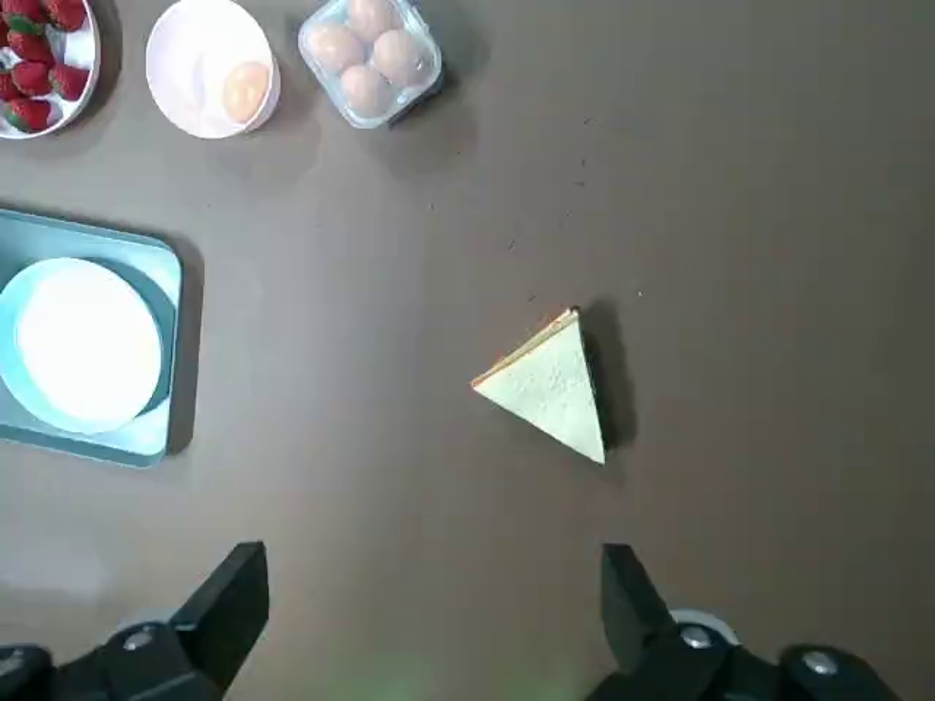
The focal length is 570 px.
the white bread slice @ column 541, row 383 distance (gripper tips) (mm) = 378
